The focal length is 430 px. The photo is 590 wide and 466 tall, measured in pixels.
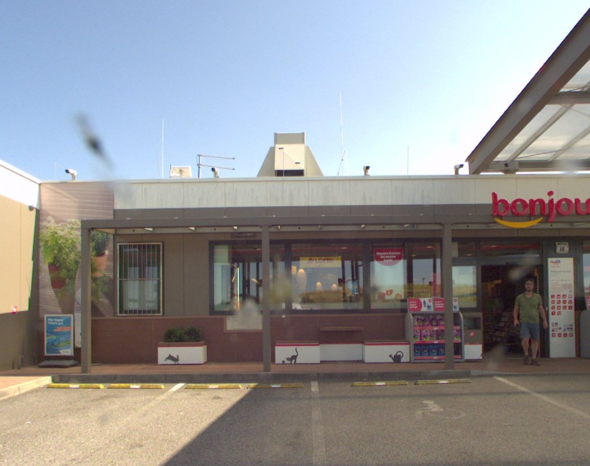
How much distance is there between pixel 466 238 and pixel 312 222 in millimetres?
4051

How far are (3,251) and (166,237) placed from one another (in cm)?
332

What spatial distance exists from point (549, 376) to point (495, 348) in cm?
487

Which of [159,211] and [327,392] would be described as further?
[159,211]

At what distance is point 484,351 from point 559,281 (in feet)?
8.90

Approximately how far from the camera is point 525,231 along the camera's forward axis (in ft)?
34.3

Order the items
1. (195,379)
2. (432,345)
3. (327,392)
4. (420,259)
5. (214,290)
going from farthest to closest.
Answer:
(420,259), (214,290), (432,345), (195,379), (327,392)

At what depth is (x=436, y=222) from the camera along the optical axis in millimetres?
8896

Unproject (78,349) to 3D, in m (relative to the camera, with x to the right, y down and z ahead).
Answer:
(-5.13, 2.72, 10.06)

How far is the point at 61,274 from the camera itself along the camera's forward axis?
10.4 m

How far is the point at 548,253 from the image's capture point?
10355mm

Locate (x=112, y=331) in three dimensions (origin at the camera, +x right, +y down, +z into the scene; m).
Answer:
(-4.34, 2.30, 10.16)

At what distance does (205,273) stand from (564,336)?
28.5 feet

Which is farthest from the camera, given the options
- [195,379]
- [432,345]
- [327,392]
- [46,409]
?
[432,345]

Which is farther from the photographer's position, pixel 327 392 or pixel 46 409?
pixel 327 392

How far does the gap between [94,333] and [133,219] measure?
3202 millimetres

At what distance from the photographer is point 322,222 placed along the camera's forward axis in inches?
351

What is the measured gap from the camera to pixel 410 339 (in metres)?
9.49

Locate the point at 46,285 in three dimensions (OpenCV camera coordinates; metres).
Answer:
(-5.94, 1.26, 10.40)

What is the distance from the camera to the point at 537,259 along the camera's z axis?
10.3 meters

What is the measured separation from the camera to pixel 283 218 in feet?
34.9

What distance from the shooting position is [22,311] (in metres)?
9.75

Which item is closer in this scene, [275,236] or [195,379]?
[195,379]
